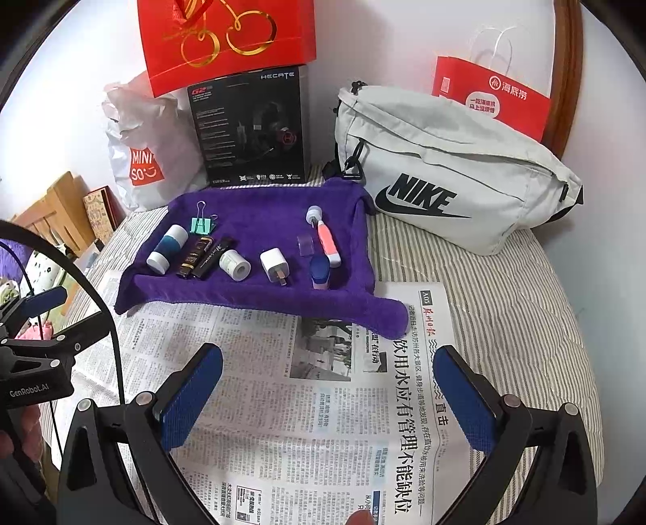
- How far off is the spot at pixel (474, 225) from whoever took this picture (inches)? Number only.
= 11.7
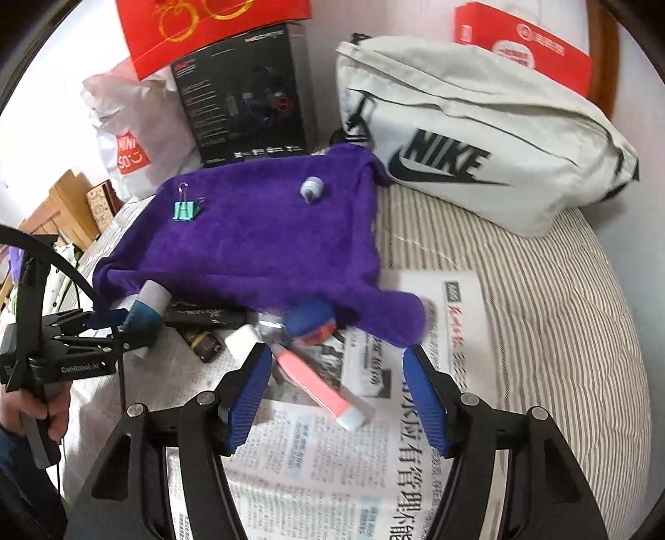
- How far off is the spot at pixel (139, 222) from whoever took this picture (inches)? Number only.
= 11.2
